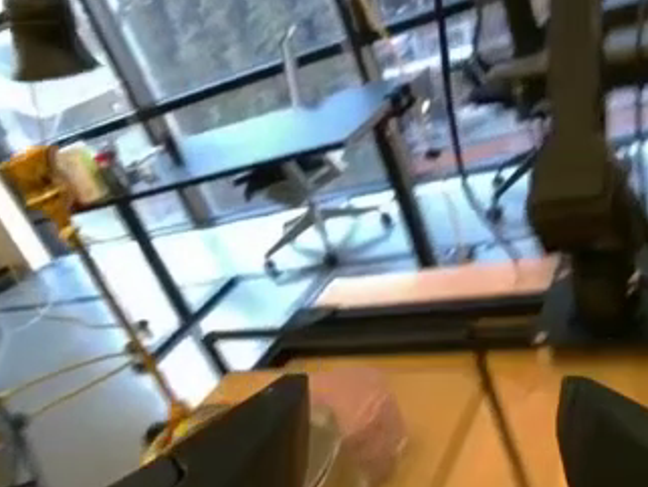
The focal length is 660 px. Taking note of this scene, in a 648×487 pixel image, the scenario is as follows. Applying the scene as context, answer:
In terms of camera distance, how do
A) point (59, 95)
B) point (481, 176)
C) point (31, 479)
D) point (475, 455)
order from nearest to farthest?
point (475, 455) → point (31, 479) → point (481, 176) → point (59, 95)

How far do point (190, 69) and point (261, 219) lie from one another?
972mm

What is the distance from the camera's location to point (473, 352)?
62.6 cm

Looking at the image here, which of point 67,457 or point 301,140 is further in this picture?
point 67,457

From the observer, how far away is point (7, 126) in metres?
4.898

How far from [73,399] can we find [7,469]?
2.367 feet

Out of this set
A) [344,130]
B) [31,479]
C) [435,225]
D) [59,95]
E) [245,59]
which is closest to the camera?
[344,130]

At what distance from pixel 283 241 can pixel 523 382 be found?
117.77 inches

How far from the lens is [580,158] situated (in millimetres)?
500

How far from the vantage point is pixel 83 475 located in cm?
235.4

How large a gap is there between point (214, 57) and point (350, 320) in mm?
3371

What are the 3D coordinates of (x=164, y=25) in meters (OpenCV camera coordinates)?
(-0.903, -1.243, 3.909)

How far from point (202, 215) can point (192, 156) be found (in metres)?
1.934

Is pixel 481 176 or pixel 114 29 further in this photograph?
pixel 114 29

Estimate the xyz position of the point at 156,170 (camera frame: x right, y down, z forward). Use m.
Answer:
(-0.642, -0.277, 2.609)

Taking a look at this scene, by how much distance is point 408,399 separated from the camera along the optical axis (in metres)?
0.607

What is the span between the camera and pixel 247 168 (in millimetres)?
2182

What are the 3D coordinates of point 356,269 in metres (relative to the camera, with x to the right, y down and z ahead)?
(0.156, 0.125, 3.037)

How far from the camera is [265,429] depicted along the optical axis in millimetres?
82

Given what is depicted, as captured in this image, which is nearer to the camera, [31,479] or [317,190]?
[31,479]

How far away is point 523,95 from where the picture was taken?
1018 mm

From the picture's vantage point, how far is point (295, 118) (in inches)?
100.75

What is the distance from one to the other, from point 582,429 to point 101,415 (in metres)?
2.880
